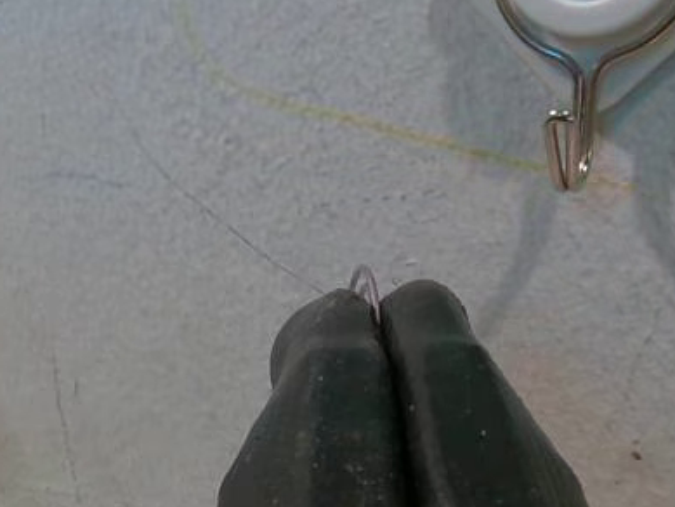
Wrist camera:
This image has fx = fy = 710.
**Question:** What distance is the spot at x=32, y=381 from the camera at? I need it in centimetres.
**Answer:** approximately 25.0 cm

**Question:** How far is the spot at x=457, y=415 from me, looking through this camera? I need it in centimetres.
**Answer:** approximately 6.6 cm

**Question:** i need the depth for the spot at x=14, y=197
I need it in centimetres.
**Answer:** approximately 22.9 cm

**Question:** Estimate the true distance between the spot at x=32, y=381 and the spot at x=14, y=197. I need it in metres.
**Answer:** approximately 0.068 m

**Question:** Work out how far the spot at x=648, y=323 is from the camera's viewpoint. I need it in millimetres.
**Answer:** approximately 133 mm

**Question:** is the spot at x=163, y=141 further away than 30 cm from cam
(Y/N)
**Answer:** N

